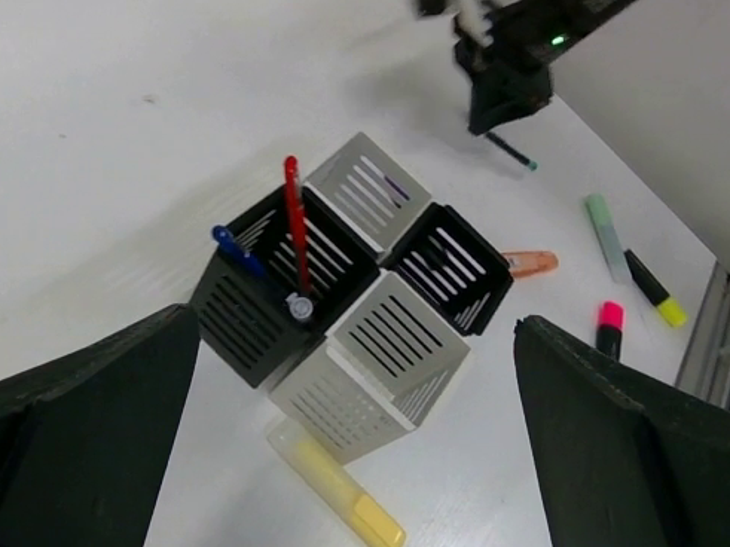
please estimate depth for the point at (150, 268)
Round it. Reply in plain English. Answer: Close to 43 cm.
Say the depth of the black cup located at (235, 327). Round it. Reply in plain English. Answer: 38 cm or so.
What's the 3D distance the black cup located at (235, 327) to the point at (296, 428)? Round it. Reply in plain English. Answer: Straight line: 9 cm.
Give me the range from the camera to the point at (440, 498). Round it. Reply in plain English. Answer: The point at (440, 498) sits about 44 cm away.
